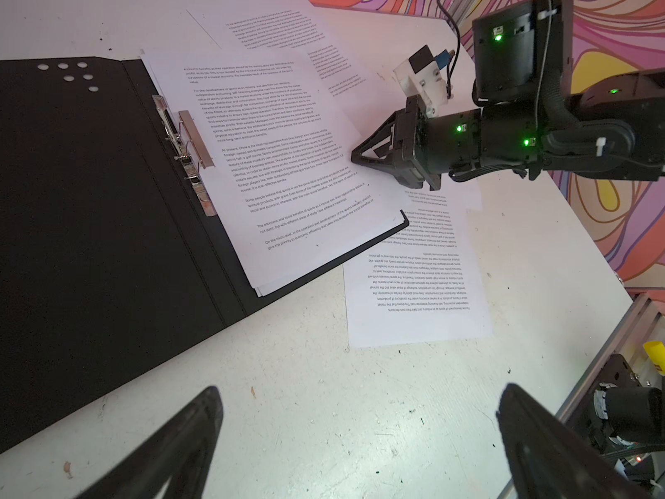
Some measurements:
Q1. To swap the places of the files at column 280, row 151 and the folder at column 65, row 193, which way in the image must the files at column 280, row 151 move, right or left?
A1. left

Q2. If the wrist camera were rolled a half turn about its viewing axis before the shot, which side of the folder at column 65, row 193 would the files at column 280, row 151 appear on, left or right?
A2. left

